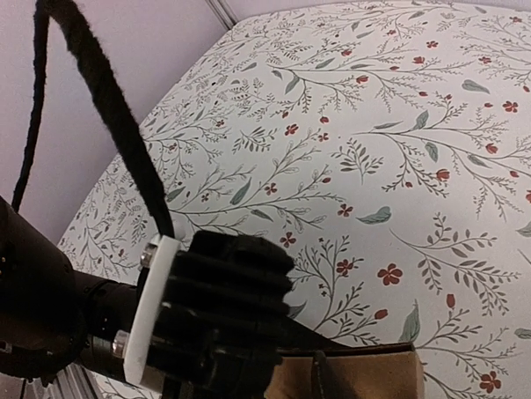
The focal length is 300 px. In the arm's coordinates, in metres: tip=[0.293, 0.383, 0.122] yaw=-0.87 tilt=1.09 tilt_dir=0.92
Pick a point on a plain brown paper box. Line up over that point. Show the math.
Plain brown paper box: at (385, 373)
Where the gripper would land: (286, 364)
Gap right in the picture ≈ 0.032 m
Gap up in the picture ≈ -0.006 m
Picture right, in the arm's axes = (cos(yaw), sin(yaw)) = (cos(-0.87), sin(-0.87)) = (0.645, -0.764)
Picture up, in the arm's axes = (-sin(yaw), cos(yaw)) = (0.764, 0.645)
Move = gap right × picture right + gap up × picture up = 0.032 × (0.645, -0.764) + (-0.006) × (0.764, 0.645) = (0.016, -0.028) m
Goal = tip + move = (0.293, 0.383) + (0.016, -0.028) = (0.309, 0.355) m
Distance to move = √(0.016² + (-0.028)²) = 0.032 m
Lined up to begin with (within 0.02 m)? 0.032 ≥ 0.02, so no
